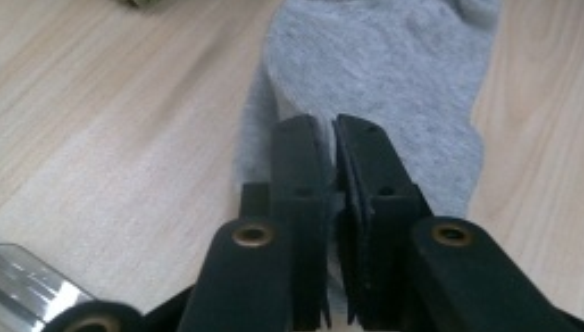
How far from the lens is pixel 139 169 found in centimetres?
13.6

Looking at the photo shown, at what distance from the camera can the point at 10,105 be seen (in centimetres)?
13.4

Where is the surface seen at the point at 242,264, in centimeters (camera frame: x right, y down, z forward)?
(-0.6, 1.3, 6.4)

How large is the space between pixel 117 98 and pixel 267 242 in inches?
3.72

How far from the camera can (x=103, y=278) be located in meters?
0.12

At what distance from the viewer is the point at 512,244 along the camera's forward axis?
0.16m

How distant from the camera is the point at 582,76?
20.7cm

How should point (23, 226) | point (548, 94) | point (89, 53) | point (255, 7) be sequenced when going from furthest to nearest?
point (548, 94) → point (255, 7) → point (89, 53) → point (23, 226)

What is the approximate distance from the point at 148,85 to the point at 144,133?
0.02 metres

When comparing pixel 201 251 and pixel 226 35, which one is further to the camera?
pixel 226 35

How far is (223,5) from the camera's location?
0.17 m

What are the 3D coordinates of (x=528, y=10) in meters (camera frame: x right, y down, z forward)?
(0.105, -0.070, 0.217)

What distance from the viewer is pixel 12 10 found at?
0.480ft

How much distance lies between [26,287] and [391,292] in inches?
3.38

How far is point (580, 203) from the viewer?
0.17 metres

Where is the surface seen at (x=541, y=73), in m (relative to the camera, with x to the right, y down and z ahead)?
(0.102, -0.038, 0.201)

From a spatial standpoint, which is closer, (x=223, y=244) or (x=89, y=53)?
(x=223, y=244)

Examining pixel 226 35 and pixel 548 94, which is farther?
pixel 548 94

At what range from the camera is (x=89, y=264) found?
0.12 m

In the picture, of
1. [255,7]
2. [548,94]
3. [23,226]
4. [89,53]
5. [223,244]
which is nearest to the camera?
[223,244]

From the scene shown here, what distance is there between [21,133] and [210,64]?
2.34 inches

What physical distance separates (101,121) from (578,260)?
0.16 metres

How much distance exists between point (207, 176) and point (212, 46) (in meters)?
0.05
